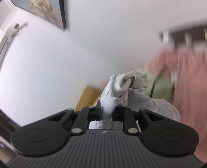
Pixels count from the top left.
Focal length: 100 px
The depth of the tan board at column 87, row 95 is 1.139 meters.
Seen from the camera, pixel column 35, row 102 lies at a depth of 1.025 meters.
The real-world distance between the tan board at column 87, row 95 and pixel column 107, row 48 is approximately 0.618 meters.
From the viewpoint of this photo, pixel column 107, row 48 is 0.782 meters away.
Measured point to point, pixel column 143, row 60 and pixel column 92, row 25 are 0.412 meters apart.
Pixel column 143, row 60 has a depth from the camera of 0.610 meters.
Pixel column 37, row 111 is farther from the camera than pixel column 160, row 49 by 0.643 meters.
Of pixel column 139, row 25 and pixel column 92, row 25, the more remote from the camera is pixel column 92, row 25.
